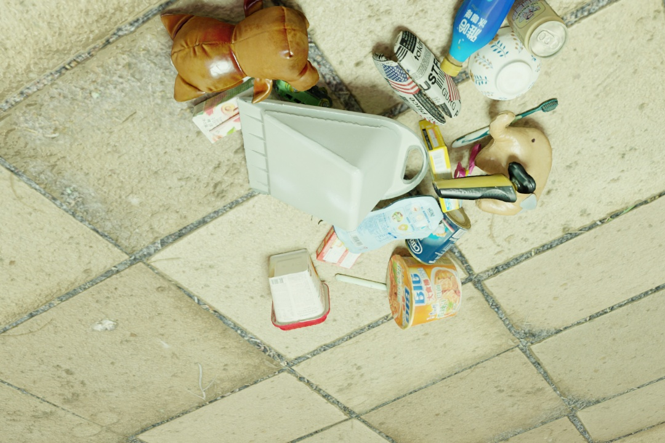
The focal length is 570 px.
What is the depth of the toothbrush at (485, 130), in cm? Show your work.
Edges: (451, 146), (558, 101)
Real size across the line of sight ≈ 19.7 cm
Size in the image = √((558 - 451)² + (146 - 101)²) = 116 px
Distance = focal length × real size / size in the image = 570 × 19.7 / 116 = 96.8 cm
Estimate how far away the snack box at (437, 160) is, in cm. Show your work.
Edges: (428, 121), (452, 210)
Real size across the line of sight ≈ 15.6 cm
Size in the image = √((452 - 428)² + (210 - 121)²) = 92 px
Distance = focal length × real size / size in the image = 570 × 15.6 / 92 = 96.7 cm
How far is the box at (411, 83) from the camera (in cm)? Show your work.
Edges: (395, 41), (456, 116)
Real size across the line of sight ≈ 14.7 cm
Size in the image = √((456 - 395)² + (116 - 41)²) = 97 px
Distance = focal length × real size / size in the image = 570 × 14.7 / 97 = 86.4 cm
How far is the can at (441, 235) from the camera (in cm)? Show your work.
Edges: (412, 256), (468, 217)
Real size across the line of sight ≈ 12.9 cm
Size in the image = √((468 - 412)² + (256 - 217)²) = 68 px
Distance = focal length × real size / size in the image = 570 × 12.9 / 68 = 108.1 cm
